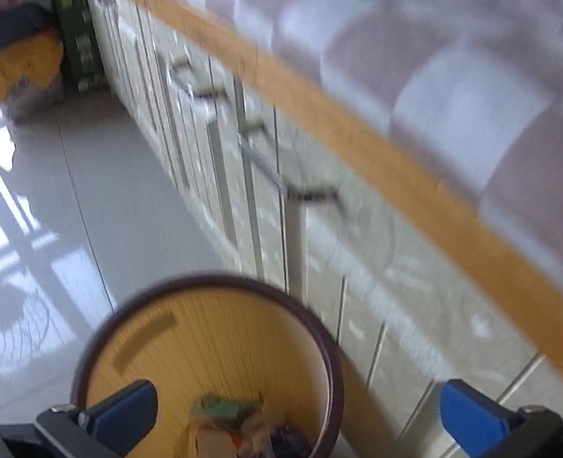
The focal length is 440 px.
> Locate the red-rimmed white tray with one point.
No red-rimmed white tray in view, so I can't say.
> nearer the camera? pixel (x=561, y=226) or pixel (x=269, y=69)
Pixel (x=561, y=226) sits closer.
> Point to the wood-edged counter, then give the depth in millimetres.
(x=352, y=114), 154 mm
